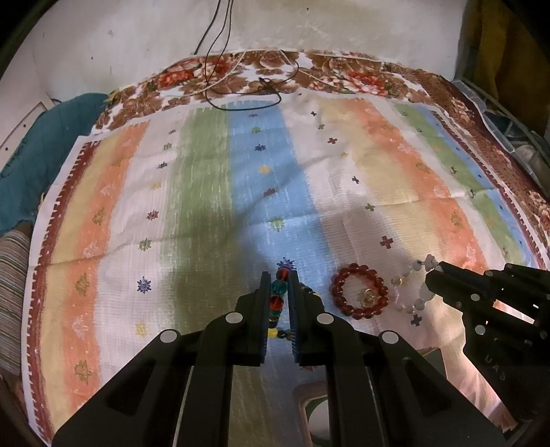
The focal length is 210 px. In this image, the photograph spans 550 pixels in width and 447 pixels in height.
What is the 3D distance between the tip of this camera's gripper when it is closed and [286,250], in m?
0.129

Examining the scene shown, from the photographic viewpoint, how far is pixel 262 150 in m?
0.360

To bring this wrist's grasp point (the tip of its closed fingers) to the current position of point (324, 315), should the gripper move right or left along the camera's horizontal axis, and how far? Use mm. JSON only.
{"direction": "right", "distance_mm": 19}

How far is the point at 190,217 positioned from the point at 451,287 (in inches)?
12.06

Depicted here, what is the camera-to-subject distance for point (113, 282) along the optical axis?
0.217m

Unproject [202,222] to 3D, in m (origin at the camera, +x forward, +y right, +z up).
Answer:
(0.279, -0.105, 0.006)

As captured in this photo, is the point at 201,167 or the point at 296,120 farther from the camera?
the point at 296,120

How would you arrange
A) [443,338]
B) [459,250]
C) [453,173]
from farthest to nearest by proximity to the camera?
1. [453,173]
2. [459,250]
3. [443,338]

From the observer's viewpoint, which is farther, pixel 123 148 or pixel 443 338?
pixel 123 148

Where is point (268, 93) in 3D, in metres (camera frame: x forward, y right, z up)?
(0.508, -0.029, 0.376)

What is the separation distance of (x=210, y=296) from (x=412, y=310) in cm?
24.5

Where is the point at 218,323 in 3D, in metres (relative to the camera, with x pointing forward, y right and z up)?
(0.073, -0.023, -0.037)

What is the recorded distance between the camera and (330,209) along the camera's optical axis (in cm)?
29.0

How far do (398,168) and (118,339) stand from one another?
526 mm

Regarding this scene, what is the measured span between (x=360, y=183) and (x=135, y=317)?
0.375 meters

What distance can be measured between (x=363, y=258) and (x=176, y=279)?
0.769 ft

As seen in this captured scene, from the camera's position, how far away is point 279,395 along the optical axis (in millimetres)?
164

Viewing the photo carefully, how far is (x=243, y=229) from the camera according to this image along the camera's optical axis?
27.3 cm

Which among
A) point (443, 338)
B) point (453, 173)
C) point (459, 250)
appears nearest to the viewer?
point (443, 338)

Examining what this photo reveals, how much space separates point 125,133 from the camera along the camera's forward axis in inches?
16.33

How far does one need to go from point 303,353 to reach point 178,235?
24.9cm

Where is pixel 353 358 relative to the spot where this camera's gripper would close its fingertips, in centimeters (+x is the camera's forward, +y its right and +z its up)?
(-7.6, 2.4, -0.7)

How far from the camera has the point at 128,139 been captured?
0.401 meters

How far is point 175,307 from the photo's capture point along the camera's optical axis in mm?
212

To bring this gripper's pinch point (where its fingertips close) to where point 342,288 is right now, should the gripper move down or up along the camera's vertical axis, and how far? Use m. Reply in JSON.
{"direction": "down", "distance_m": 0.036}

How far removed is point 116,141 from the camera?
40.2 centimetres

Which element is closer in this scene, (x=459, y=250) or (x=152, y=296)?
(x=152, y=296)
